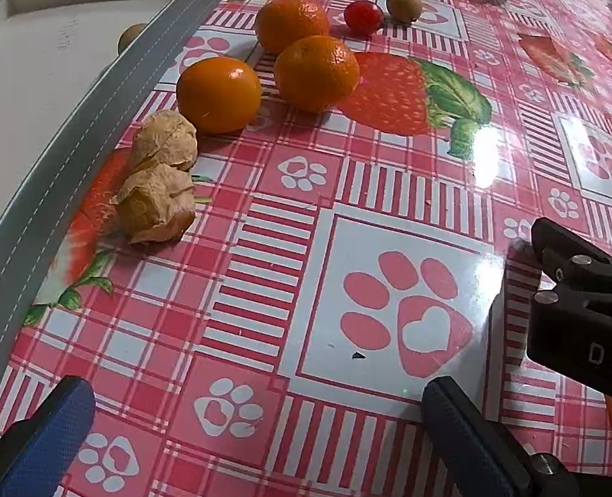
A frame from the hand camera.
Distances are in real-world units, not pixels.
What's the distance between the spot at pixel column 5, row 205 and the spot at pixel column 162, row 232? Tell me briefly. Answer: approx 83 mm
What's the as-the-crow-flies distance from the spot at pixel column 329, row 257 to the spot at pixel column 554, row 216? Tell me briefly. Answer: About 113 mm apart.
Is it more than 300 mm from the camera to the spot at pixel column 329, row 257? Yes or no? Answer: no
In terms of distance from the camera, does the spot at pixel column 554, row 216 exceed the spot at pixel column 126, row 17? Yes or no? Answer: no
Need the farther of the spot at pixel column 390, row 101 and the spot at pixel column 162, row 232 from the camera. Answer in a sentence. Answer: It's the spot at pixel column 390, row 101.
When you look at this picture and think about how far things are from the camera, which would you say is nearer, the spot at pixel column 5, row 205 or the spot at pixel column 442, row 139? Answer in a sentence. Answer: That would be the spot at pixel column 5, row 205.
